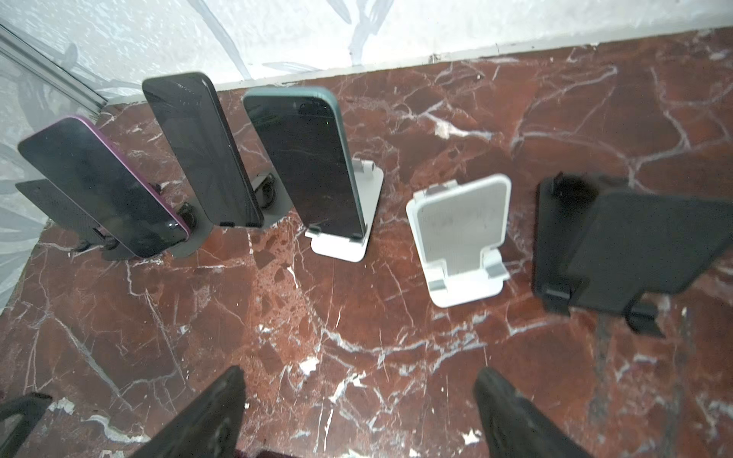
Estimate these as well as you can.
> What horizontal direction, left or right, takes the green phone @ (x=309, y=163) to the empty black stand @ (x=618, y=254) in this picture?
right
> Are the robot's fingers to the right of the purple-edged phone @ (x=103, y=190)? Reply YES or NO.
YES
> Looking at this image, would you say the black phone @ (x=197, y=150) sits within 60 centimetres of the gripper's fingertips in a direct line? Reply YES or NO.
YES
> Tell me if the fingertips are on the left or right side of the empty white stand @ (x=462, y=238) as seen in the image.
left
> which way does the empty white stand @ (x=462, y=238) move in the image to get to the green phone @ (x=309, y=163), up or down?
up
> in the photo, does the empty black stand @ (x=618, y=254) have to go down or up to get to the green phone @ (x=309, y=163)?
up
> Would a robot that picked up the empty black stand @ (x=618, y=254) and carried it to the purple-edged phone @ (x=103, y=190) need to move it farther from the camera or closer to the camera?
farther
